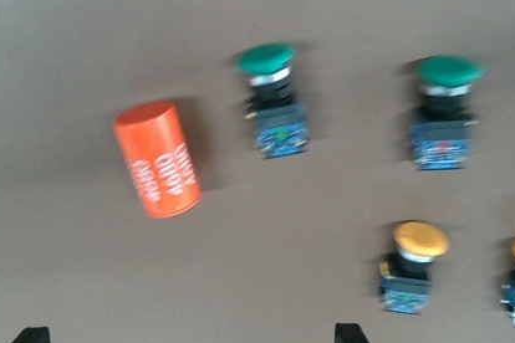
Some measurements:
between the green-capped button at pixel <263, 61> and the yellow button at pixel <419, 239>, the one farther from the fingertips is the yellow button.
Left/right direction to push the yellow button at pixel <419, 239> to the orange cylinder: left.
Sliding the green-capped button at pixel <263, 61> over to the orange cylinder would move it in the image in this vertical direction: down.
